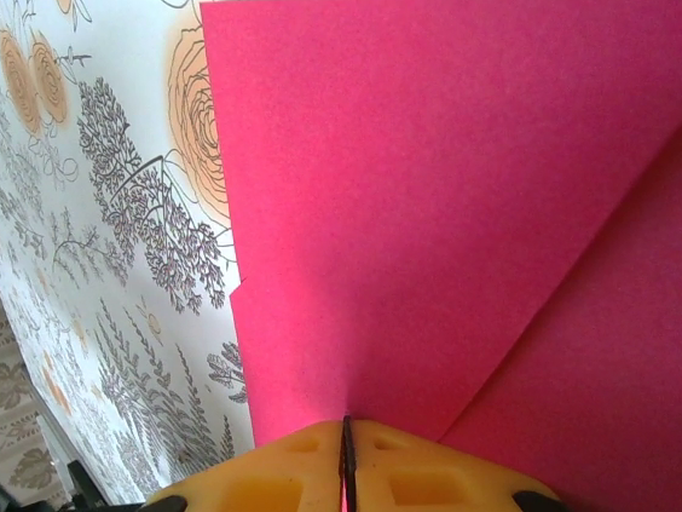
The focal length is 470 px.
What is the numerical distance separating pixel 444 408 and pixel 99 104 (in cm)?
12.6

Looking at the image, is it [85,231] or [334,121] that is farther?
[85,231]

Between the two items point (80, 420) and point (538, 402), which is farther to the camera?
point (80, 420)

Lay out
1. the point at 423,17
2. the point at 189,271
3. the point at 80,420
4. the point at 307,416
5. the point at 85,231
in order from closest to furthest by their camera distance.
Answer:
the point at 423,17
the point at 307,416
the point at 189,271
the point at 85,231
the point at 80,420

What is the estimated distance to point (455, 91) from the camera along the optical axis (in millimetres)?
55

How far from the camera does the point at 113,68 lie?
121mm

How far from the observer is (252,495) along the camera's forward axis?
68 mm

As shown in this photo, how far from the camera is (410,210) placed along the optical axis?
0.212 feet

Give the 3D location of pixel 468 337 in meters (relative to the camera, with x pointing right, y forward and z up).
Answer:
(0.018, 0.065, -0.011)

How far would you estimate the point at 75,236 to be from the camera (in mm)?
201

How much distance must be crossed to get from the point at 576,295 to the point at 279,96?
0.053m

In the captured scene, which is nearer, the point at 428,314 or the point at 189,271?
the point at 428,314

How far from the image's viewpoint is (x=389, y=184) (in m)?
0.066

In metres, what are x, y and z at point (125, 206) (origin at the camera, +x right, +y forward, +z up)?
(-0.067, 0.146, 0.015)

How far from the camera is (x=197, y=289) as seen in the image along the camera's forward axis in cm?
12.7

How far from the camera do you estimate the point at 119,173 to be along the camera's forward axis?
0.465 feet

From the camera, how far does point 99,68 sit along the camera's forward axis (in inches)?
5.02

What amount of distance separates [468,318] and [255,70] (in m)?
0.052

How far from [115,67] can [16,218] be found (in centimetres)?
22.1

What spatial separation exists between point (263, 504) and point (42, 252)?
0.250 m

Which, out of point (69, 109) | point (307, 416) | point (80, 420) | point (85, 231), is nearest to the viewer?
point (307, 416)

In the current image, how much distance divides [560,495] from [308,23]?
74 millimetres

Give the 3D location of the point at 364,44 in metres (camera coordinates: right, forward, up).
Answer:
(0.003, 0.062, 0.028)
